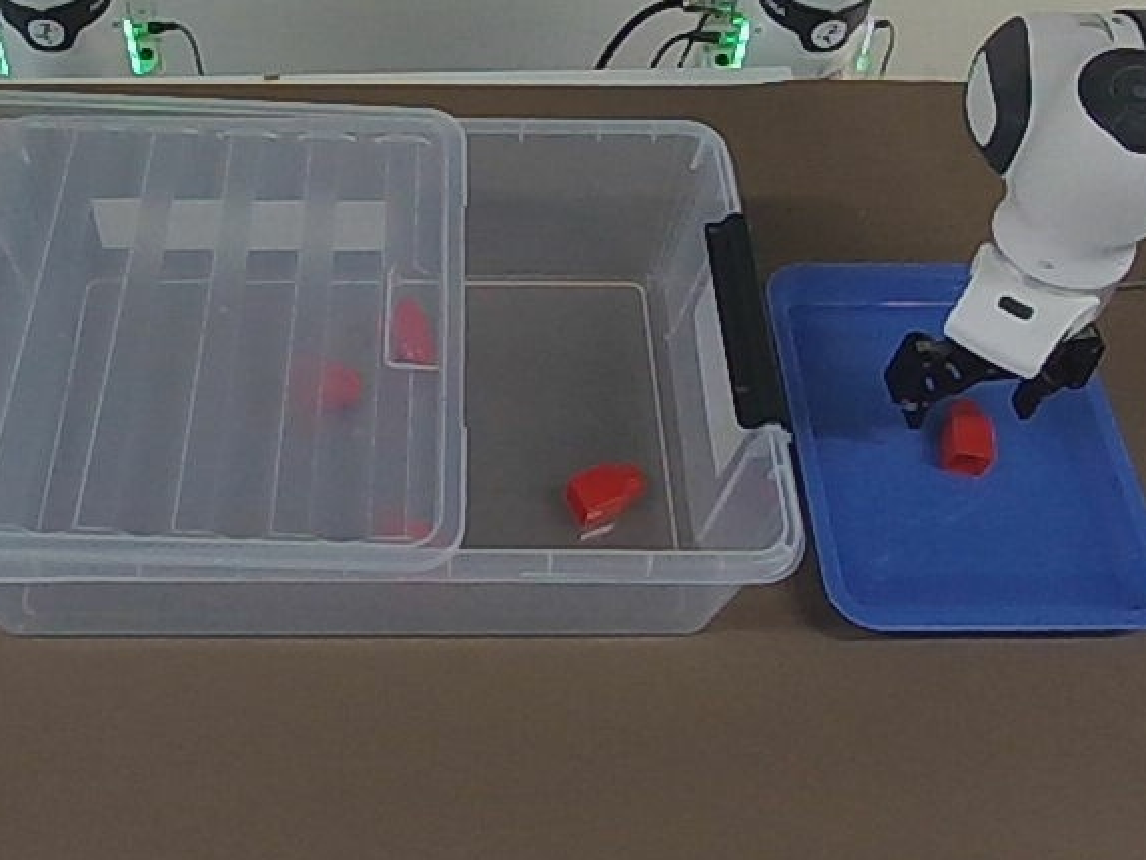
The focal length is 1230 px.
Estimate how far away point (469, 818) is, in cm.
83.8
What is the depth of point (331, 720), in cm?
87.5
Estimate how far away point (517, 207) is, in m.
1.153
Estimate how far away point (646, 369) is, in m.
1.048
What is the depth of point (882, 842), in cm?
83.2
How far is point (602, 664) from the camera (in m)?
0.902
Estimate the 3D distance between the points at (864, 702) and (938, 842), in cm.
10.1
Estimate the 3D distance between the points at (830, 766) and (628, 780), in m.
0.143
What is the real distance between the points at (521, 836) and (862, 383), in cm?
47.0
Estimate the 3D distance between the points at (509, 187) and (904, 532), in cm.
46.6
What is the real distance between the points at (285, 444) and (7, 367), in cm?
20.0
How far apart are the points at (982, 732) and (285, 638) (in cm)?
50.5
